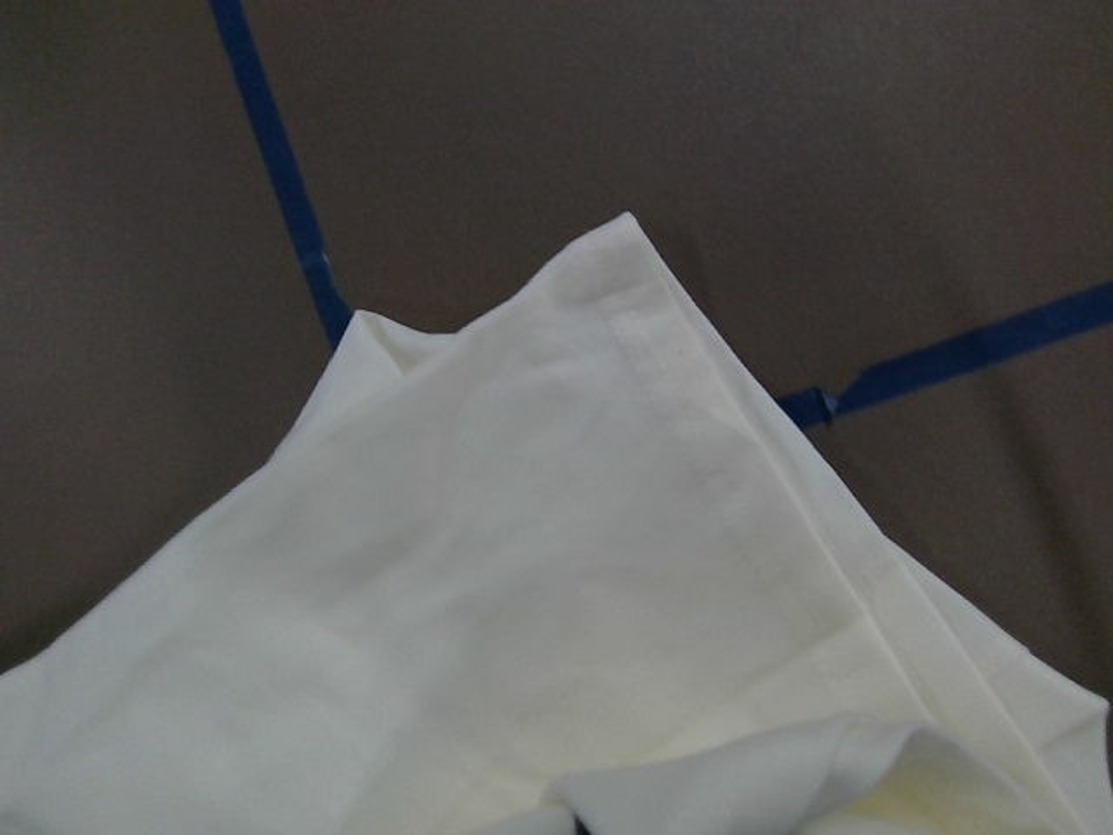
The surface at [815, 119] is 0.0 centimeters above the tabletop.
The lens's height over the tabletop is 22.7 centimeters.
